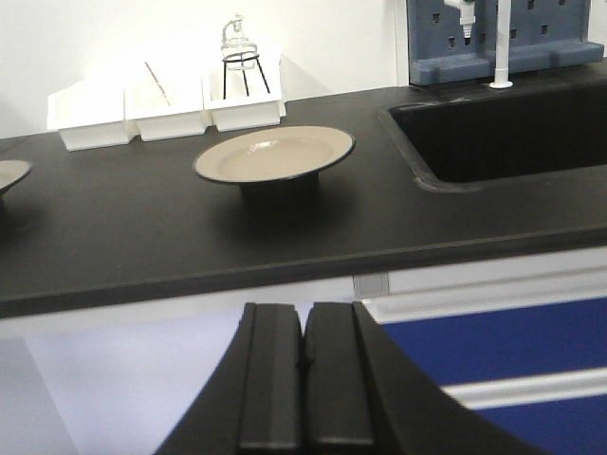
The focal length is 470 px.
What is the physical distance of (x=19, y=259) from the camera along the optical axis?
567 mm

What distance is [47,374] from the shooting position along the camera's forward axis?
102.0 centimetres

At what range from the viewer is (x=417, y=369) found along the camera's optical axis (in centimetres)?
9.0

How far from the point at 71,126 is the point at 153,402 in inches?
24.37

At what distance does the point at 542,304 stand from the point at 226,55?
756 millimetres

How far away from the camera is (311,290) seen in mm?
500

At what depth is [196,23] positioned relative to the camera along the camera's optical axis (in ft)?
3.544

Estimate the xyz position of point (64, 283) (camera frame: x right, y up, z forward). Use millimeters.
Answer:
(-251, -74, 500)

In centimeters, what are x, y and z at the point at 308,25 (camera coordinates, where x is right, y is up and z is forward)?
(1.2, 43.2, 108.4)

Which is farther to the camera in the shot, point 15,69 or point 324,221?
point 15,69

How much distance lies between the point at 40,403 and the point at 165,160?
1.994 ft

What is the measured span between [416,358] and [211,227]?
288 mm

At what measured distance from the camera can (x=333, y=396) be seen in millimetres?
89

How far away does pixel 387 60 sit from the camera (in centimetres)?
111.8

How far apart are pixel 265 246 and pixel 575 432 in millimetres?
472

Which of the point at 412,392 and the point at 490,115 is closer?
the point at 412,392

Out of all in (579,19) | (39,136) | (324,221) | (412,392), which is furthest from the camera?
(39,136)

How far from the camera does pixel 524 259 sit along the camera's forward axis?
1.613ft

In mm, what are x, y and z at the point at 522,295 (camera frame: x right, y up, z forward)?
(240, -90, 522)

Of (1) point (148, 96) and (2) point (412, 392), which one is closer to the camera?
(2) point (412, 392)

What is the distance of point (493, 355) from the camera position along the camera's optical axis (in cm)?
55.7

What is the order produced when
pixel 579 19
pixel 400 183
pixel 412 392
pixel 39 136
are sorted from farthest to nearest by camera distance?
1. pixel 39 136
2. pixel 579 19
3. pixel 400 183
4. pixel 412 392

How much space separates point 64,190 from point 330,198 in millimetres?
448
